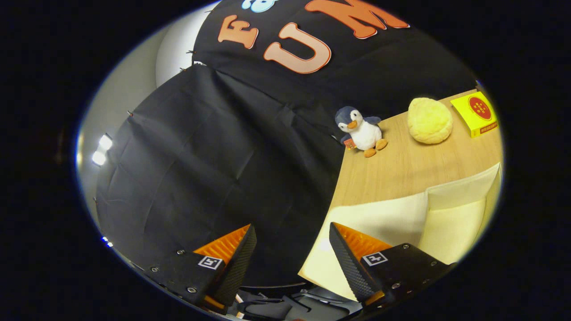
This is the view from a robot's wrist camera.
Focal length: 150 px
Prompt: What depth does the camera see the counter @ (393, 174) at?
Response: About 40.3 centimeters.

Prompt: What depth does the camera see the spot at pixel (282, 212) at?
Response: About 83.7 centimeters.

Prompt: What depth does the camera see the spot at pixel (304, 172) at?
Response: About 96.8 centimeters.

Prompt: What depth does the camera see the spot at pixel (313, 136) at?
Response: About 93.4 centimeters.

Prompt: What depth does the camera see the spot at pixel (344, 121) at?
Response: About 46.7 centimeters.

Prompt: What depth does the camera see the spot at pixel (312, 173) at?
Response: About 96.9 centimeters.

